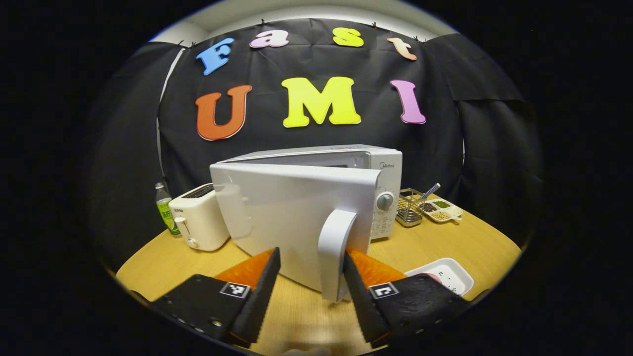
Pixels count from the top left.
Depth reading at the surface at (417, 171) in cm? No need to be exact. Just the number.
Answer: 69
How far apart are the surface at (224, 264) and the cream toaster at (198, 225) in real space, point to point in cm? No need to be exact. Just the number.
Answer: 12
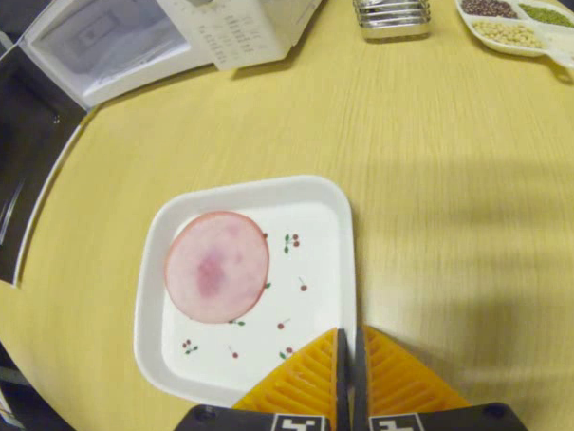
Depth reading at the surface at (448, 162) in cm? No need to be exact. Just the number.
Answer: 17
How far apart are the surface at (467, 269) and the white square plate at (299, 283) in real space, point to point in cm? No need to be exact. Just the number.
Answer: 9
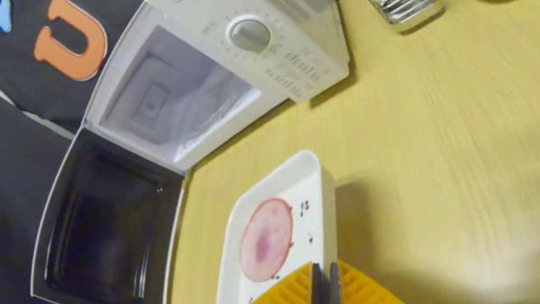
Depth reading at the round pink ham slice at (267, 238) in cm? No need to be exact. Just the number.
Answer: 23
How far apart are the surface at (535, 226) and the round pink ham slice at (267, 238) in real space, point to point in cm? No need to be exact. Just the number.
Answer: 20
